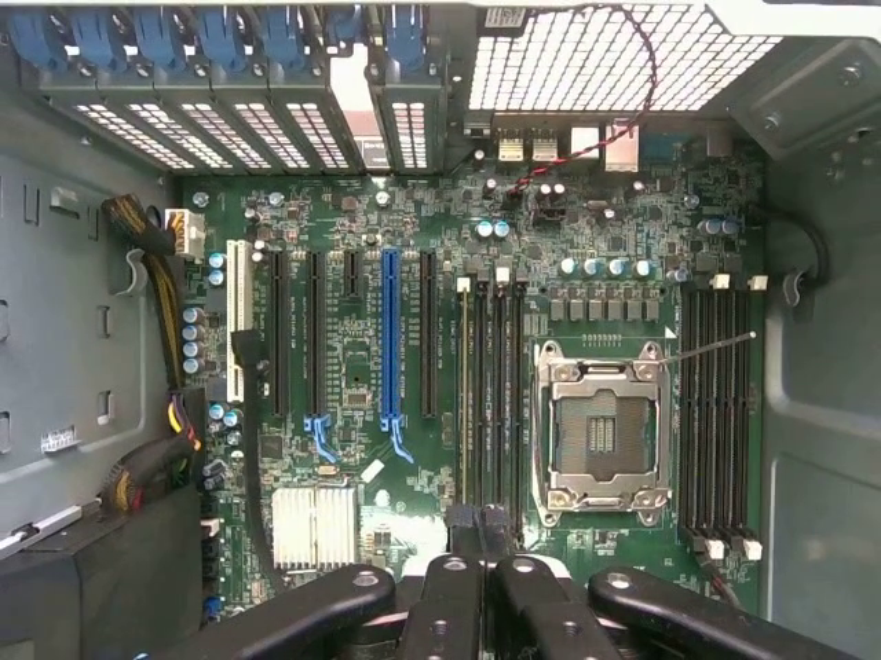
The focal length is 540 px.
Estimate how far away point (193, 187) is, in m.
0.30
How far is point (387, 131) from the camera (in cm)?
23.4
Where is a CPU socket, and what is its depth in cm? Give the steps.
Location: (602, 428)
Opposite edges: (600, 510), (602, 360)
Size in the image = √((602 − 600)² + (510 − 360)²) = 150 px
Actual size ≈ 8.3 cm
Distance = focal length × actual size ÷ size in the image = 540 × 8.3 ÷ 150 = 29.9 cm
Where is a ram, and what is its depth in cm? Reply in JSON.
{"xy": [464, 399], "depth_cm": 30.1}
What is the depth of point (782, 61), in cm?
21.0
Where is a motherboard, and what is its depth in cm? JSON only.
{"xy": [415, 455], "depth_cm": 30.3}
